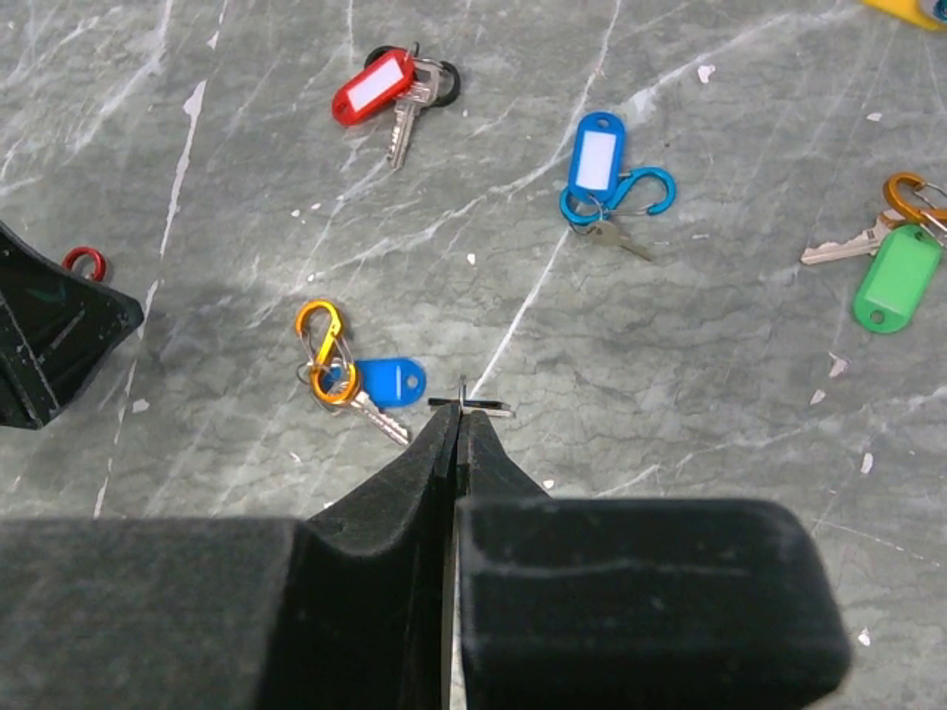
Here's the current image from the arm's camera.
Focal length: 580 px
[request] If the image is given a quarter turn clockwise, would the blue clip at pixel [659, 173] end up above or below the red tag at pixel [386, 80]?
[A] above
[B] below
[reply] [B]
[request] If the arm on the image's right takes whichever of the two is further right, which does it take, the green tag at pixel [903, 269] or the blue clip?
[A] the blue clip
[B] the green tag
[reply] [B]
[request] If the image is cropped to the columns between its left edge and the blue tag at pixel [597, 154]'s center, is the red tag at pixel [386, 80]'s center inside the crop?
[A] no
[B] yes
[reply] [B]
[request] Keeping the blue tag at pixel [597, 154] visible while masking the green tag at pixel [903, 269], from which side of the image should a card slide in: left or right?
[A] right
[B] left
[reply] [A]
